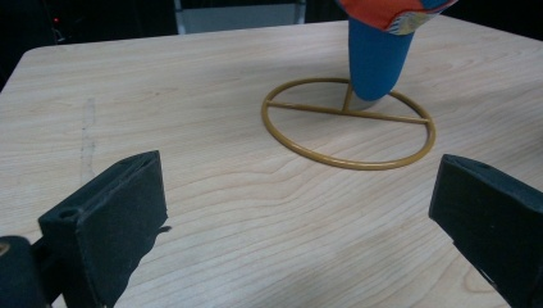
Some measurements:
Q: Let me know the depth of the cap @ (377, 54).
A: 217 mm
Q: what is distance of pixel (94, 136) to the camera
A: 228 mm
Q: Compute the norm of the vector from the cap @ (377, 54) to pixel (295, 189).
A: 125 mm
Q: Please report the distance between the lens and pixel (14, 137).
A: 222 mm
